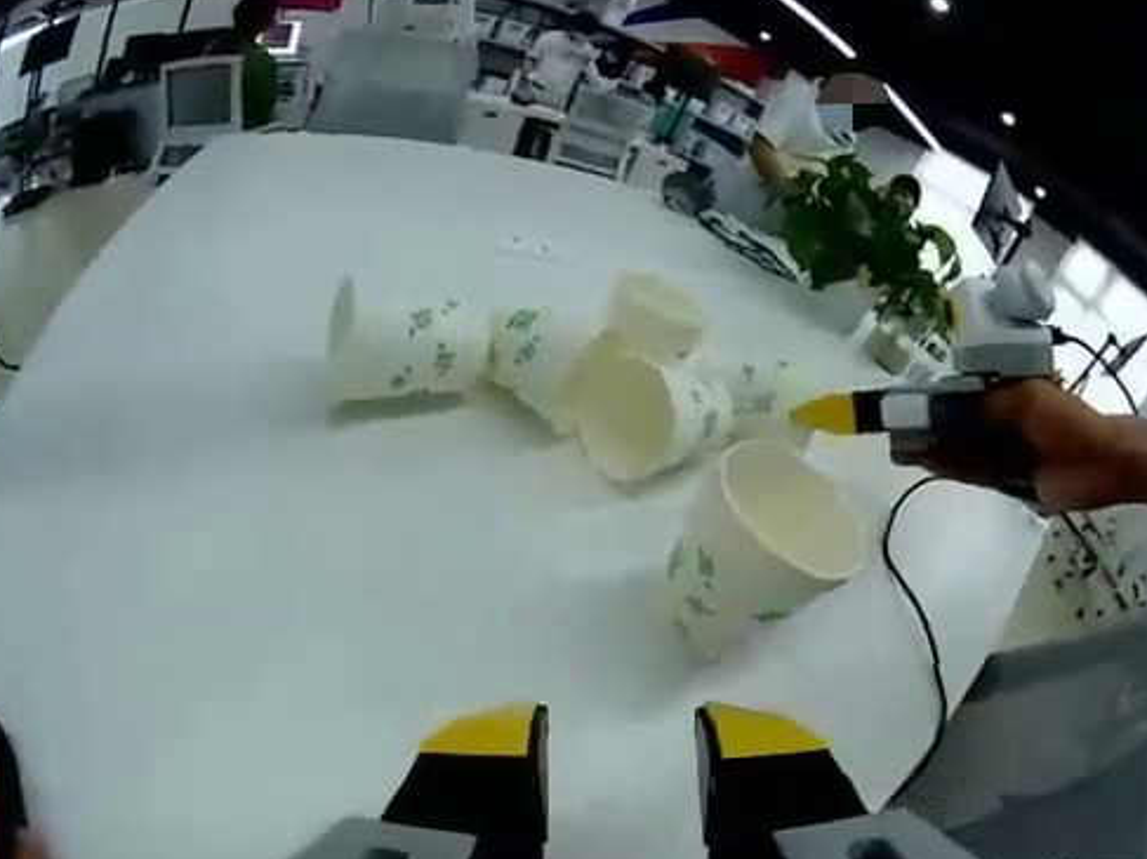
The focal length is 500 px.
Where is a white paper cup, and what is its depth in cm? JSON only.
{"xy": [658, 316], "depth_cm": 29.3}
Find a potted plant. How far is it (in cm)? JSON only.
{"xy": [856, 241], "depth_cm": 69.7}
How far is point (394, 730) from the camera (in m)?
0.15
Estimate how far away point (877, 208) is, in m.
0.67
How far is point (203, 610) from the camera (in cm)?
14.6
